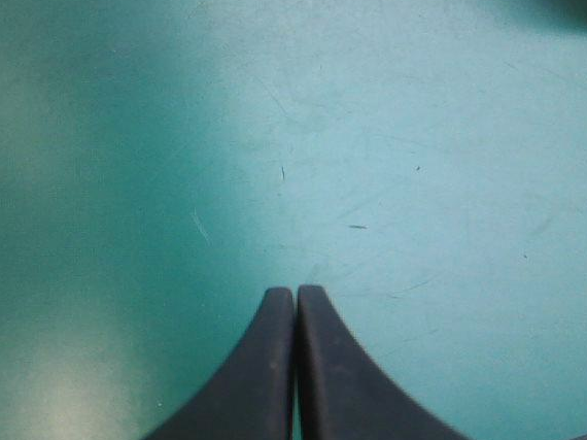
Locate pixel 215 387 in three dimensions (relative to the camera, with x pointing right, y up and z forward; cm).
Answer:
(-1.2, -2.5, 7.8)

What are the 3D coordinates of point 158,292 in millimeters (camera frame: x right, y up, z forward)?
(-71, -38, 272)

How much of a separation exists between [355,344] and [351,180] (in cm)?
20.1

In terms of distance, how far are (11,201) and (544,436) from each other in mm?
301

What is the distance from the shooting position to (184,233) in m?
0.279

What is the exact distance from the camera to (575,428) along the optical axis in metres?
0.259

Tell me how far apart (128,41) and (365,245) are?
0.187 meters

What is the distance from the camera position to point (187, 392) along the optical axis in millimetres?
261

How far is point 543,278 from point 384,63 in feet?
0.490

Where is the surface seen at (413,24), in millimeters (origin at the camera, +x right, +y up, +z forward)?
(74, 120, 308)

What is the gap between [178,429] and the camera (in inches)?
2.62

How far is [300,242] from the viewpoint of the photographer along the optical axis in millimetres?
278

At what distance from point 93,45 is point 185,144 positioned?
3.41 inches

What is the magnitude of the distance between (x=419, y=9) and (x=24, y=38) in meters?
0.241

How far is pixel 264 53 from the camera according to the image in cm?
30.3

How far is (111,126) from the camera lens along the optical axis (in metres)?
0.292

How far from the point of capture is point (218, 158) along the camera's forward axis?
0.288 m

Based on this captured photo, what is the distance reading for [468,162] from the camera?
0.288 metres
